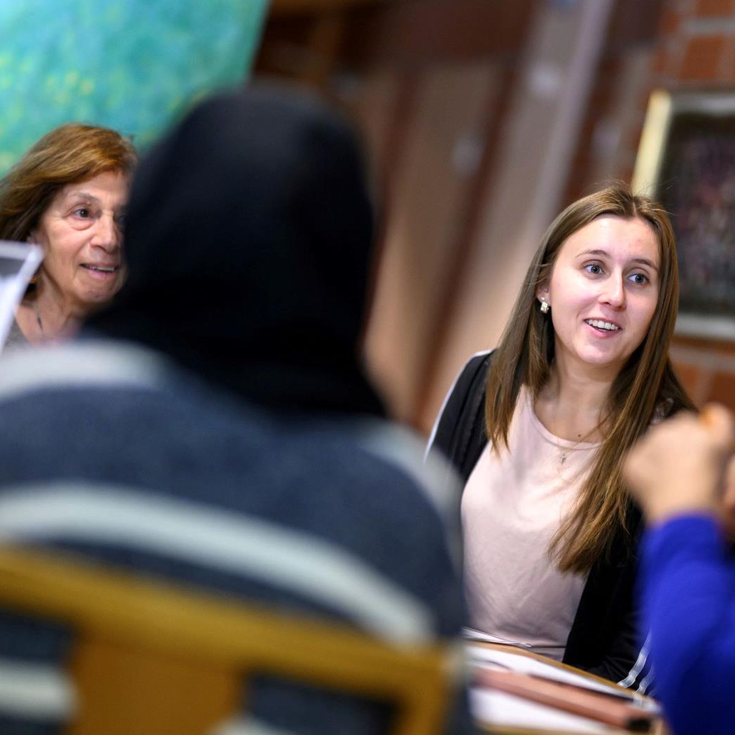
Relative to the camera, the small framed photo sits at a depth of 12.5 ft.
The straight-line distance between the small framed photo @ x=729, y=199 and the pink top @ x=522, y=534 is 4.6 ft.
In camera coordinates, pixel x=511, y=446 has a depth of 8.9 ft.
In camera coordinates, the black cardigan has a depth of 8.4 ft.
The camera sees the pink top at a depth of 8.6 ft.
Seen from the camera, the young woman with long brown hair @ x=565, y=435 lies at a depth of 8.9 ft.
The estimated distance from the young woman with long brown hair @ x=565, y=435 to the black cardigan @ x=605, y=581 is 0.8 ft.
